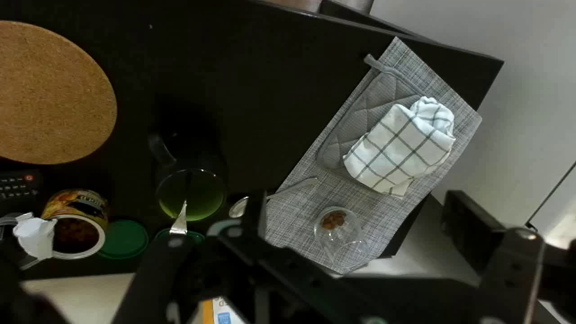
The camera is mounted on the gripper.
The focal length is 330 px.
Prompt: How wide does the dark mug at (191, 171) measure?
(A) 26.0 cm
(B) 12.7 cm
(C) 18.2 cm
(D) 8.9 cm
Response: D

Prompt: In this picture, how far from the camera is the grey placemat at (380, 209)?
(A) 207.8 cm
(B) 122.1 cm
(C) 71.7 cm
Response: C

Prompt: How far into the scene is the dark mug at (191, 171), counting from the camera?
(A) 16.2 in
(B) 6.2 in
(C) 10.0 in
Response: A

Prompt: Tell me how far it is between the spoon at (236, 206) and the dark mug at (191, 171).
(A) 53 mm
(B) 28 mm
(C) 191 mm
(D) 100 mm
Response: C

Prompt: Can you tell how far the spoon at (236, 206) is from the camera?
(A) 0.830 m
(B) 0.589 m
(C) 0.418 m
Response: B

